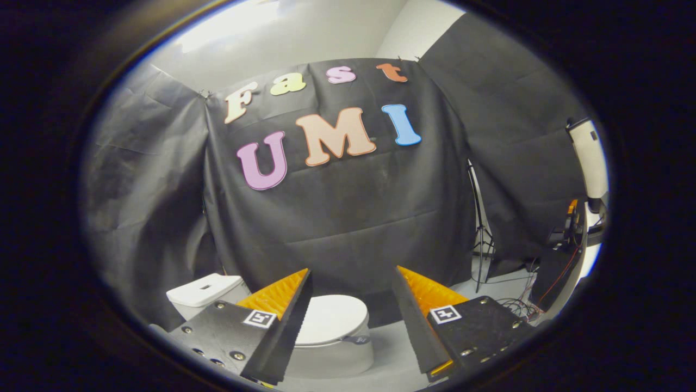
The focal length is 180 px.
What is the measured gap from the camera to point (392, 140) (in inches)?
33.07

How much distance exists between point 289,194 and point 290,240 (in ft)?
0.82

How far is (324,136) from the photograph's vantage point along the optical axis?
0.82 meters

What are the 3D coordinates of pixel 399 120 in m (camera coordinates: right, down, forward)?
(0.260, -0.514, 0.850)

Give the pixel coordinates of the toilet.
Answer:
[331,354]

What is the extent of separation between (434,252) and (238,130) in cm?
133.2

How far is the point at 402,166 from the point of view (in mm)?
825

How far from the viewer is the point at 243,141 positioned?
819 millimetres

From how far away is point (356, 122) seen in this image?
2.732 ft

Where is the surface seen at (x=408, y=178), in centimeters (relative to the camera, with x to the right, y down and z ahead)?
(26.7, -13.6, 81.4)

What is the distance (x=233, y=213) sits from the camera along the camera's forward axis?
0.79m

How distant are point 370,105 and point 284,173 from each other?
2.071ft

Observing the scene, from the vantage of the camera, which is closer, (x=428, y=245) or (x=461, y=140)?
(x=428, y=245)

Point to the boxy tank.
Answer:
(204, 291)

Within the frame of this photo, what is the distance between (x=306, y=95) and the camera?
0.85 meters

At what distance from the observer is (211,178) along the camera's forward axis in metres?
0.76

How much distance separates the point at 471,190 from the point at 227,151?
1441 mm
